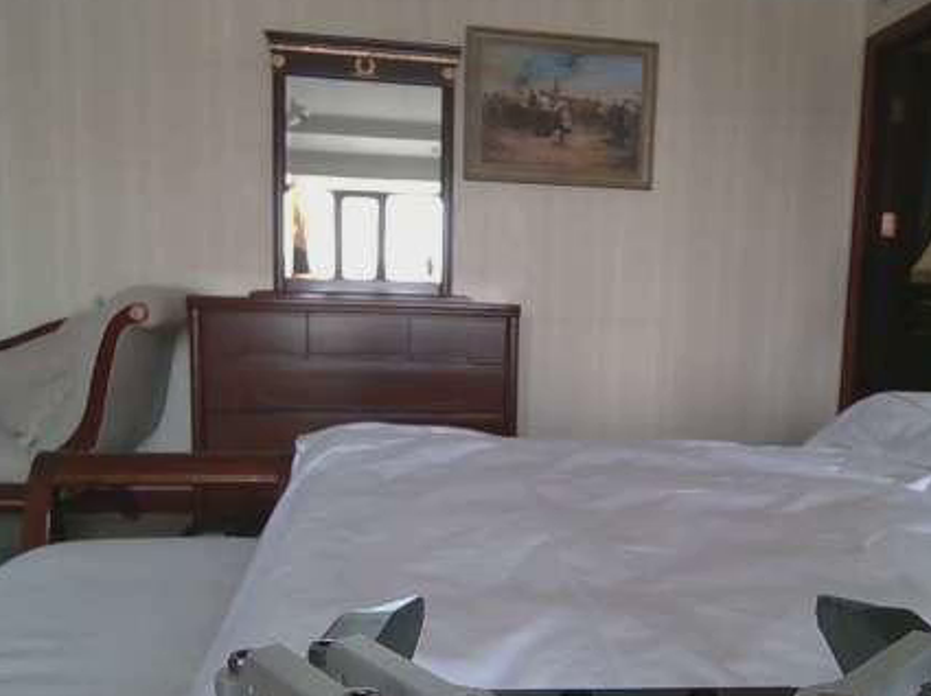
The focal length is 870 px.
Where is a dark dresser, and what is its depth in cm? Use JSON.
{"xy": [281, 366], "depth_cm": 305.3}
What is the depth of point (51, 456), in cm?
158.9
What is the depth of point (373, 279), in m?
3.500
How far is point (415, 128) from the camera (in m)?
3.441
